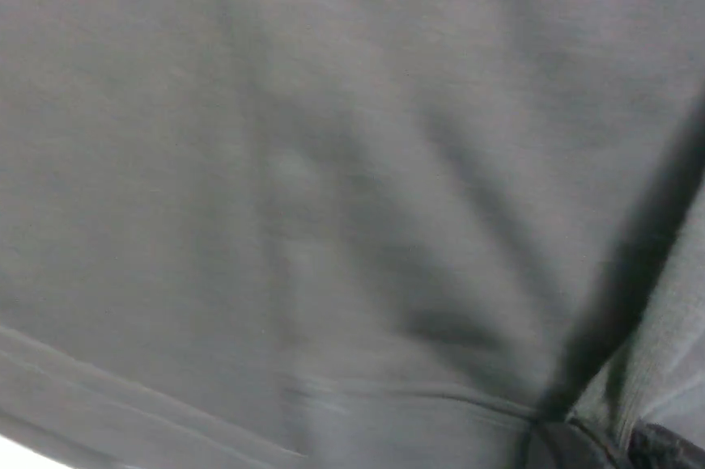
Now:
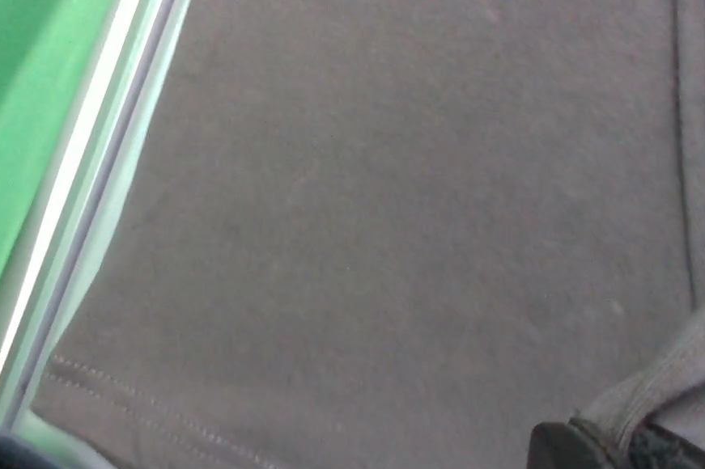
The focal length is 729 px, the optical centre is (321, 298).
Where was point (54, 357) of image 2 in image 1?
out of view
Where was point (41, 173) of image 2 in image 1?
out of view
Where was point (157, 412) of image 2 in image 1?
out of view
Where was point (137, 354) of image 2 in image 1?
out of view
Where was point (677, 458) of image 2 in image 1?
on the gripper
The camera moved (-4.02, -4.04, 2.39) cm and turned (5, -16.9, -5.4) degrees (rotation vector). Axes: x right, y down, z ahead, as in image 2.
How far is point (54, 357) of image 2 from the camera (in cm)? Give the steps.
In image 1: out of view, so can't triangulate
Depth by eye ≈ 22.9 cm
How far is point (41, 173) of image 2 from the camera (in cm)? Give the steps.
In image 1: out of view, so can't triangulate
Depth by eye ≈ 24.1 cm
